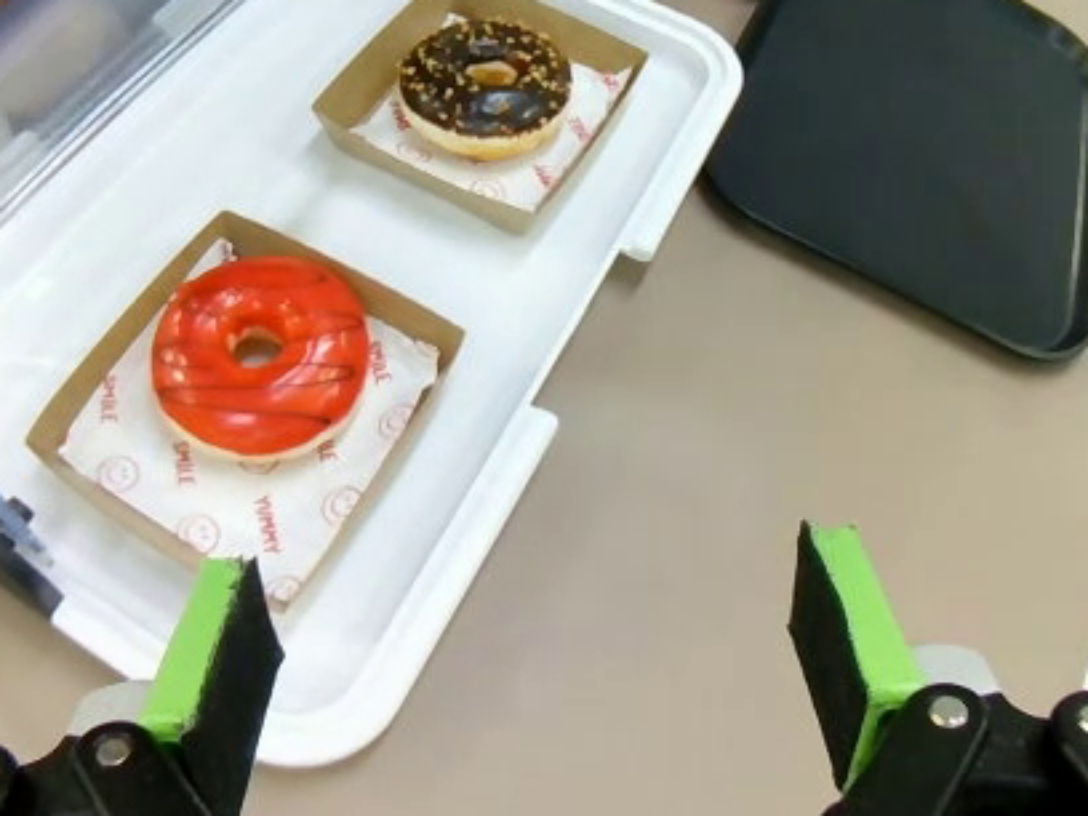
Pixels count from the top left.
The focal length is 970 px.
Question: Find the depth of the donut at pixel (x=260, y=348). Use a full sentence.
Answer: The donut at pixel (x=260, y=348) is at a depth of 40 cm.

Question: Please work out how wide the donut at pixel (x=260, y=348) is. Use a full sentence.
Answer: The width across the donut at pixel (x=260, y=348) works out to 9 cm.

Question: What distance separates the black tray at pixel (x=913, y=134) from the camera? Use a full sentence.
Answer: In camera coordinates, the black tray at pixel (x=913, y=134) has a depth of 56 cm.

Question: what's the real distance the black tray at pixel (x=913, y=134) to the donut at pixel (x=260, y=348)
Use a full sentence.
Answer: The segment joining the black tray at pixel (x=913, y=134) and the donut at pixel (x=260, y=348) has a length of 42 cm.

